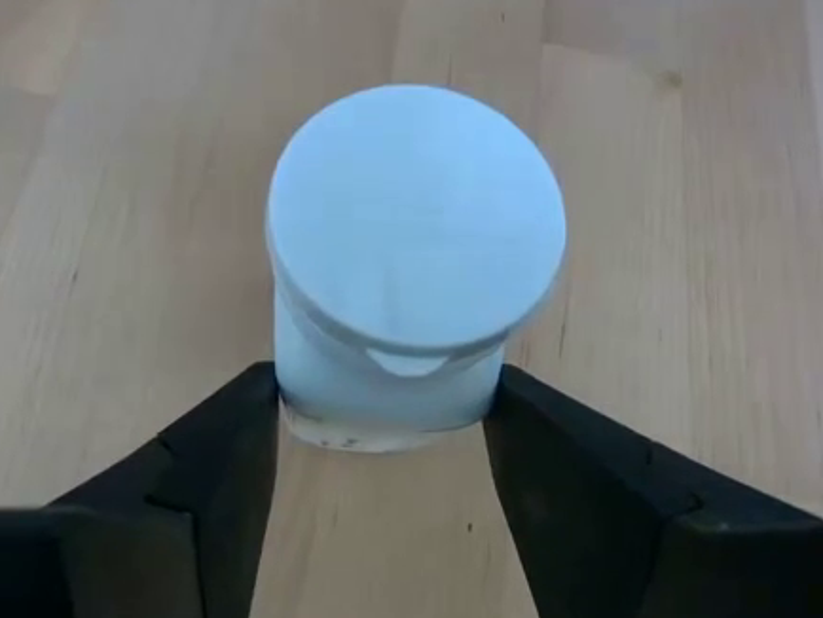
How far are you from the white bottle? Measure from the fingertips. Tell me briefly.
Measured from the fingertips, the white bottle is 4.1 cm away.

